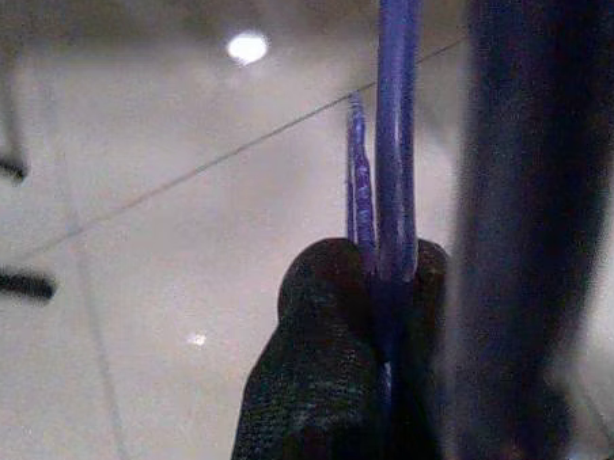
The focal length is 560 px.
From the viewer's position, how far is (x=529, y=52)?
0.251 ft

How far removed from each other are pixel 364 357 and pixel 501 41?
49mm

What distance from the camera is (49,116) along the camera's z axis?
3.217 ft

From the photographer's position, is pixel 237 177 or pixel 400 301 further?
pixel 237 177

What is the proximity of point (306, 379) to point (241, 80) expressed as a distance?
0.864 m

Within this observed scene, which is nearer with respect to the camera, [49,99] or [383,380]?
[383,380]

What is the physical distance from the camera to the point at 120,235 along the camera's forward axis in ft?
2.829

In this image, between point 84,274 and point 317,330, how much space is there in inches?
34.02

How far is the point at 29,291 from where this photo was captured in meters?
0.862

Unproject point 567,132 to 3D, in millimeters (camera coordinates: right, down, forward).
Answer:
(37, -14, 77)

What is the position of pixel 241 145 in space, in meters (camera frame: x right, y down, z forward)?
(-0.103, -0.129, 0.851)

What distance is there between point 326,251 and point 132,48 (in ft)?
3.236

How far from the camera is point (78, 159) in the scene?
3.053 ft

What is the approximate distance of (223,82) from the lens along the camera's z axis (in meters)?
0.889

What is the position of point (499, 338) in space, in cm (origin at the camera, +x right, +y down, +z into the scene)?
(2.3, 1.3, 6.5)

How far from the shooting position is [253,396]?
6.3cm

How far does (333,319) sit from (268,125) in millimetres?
799

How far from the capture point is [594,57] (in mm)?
74

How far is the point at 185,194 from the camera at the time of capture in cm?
85.1

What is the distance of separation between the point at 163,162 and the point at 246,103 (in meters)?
0.160
